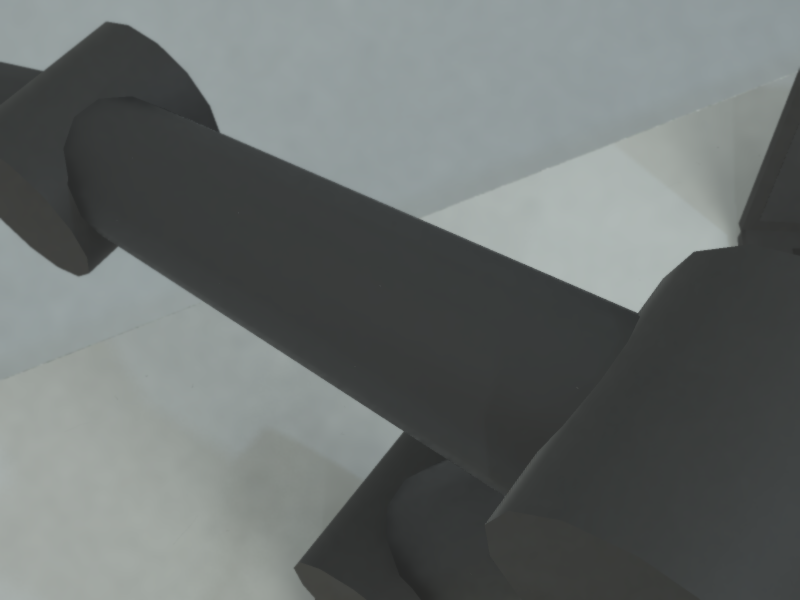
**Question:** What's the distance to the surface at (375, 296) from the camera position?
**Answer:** Depth: 32.3 centimeters.

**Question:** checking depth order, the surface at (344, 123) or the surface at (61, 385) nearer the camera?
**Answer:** The surface at (61, 385), it seems.

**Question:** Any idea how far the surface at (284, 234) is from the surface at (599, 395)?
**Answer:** 14.1 centimeters

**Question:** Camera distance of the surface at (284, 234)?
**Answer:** It's 35.8 centimeters away.

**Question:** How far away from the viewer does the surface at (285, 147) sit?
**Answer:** About 163.5 centimeters from the camera.

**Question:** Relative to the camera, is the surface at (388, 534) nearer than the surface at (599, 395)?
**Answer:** No

